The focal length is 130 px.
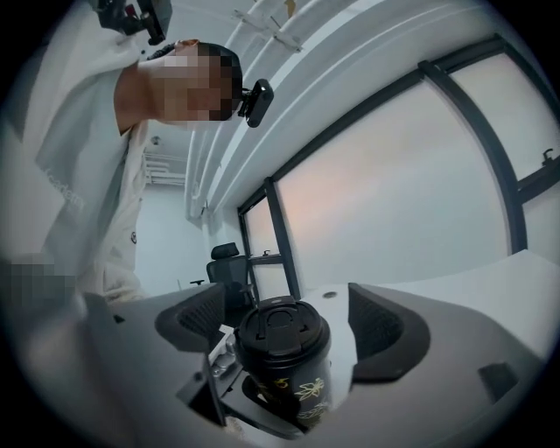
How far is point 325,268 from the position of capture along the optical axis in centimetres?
101.5

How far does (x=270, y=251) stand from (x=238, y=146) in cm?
118.6

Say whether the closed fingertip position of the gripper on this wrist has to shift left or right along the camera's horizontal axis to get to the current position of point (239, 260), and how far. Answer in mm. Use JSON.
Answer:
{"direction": "left", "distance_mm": 481}

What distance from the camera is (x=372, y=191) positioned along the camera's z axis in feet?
2.38

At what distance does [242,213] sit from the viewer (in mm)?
2043

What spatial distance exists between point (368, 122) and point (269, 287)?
1.95 m

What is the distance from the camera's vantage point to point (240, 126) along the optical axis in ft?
2.99

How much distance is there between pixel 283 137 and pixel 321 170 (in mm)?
395

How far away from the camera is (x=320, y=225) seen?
1.04m

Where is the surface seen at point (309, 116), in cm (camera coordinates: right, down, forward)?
(18.3, -72.1, 74.9)

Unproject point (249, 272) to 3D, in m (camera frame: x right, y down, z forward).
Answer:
(-0.492, 0.752, 1.900)

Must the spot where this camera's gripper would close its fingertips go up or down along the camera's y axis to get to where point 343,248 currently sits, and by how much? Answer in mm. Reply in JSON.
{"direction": "down", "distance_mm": 135}

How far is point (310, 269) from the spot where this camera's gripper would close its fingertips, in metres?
1.12

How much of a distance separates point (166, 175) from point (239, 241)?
6.255ft

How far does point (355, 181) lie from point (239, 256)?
53.37 inches

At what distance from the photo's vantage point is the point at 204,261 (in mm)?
2417

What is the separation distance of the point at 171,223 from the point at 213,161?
1.90m

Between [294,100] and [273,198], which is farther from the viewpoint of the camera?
[273,198]

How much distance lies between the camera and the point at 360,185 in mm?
784

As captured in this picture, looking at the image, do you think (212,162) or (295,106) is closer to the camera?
(295,106)

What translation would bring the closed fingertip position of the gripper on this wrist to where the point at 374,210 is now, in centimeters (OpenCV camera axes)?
(58.1, -13.0, 61.7)

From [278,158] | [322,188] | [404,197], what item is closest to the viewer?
[404,197]

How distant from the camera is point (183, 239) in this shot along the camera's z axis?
226.9 cm

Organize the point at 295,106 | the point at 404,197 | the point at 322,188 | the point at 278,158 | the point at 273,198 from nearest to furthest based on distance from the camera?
1. the point at 404,197
2. the point at 295,106
3. the point at 322,188
4. the point at 278,158
5. the point at 273,198

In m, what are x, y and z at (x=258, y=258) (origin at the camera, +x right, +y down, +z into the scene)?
(-0.320, 0.480, 1.729)

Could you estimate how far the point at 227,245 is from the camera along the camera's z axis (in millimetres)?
1507
